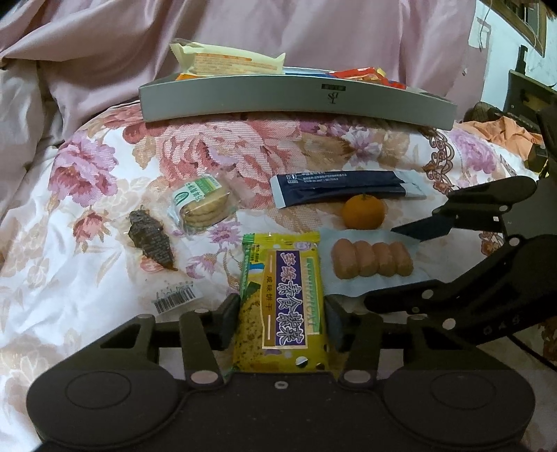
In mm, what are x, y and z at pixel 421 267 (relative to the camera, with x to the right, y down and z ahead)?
(117, 23, 193)

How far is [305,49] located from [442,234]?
484 mm

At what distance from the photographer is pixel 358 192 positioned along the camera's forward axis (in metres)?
0.241

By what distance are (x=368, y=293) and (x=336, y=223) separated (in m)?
0.076

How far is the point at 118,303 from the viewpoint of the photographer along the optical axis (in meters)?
0.146

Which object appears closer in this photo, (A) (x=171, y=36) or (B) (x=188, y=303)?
(B) (x=188, y=303)

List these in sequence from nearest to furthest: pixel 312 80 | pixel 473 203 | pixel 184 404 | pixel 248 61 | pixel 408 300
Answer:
pixel 184 404
pixel 408 300
pixel 473 203
pixel 312 80
pixel 248 61

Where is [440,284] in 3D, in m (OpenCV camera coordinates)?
(0.090, 0.025, 0.125)

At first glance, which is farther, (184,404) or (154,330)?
(154,330)

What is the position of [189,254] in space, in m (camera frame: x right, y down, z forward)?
(-0.068, 0.011, 0.185)

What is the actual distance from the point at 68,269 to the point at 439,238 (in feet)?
1.095

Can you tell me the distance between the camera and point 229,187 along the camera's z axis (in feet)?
0.787

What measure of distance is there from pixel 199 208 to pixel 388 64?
65.5 cm

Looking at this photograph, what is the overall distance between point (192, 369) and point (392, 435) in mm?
52

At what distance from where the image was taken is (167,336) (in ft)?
0.285

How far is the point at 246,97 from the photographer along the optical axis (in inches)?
8.27

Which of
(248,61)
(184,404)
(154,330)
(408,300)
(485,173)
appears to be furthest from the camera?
(485,173)

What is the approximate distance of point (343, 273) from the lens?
0.177m

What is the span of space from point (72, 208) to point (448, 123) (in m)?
0.424

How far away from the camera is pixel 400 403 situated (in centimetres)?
4.6

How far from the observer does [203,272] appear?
0.175 meters

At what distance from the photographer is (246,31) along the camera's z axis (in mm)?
405
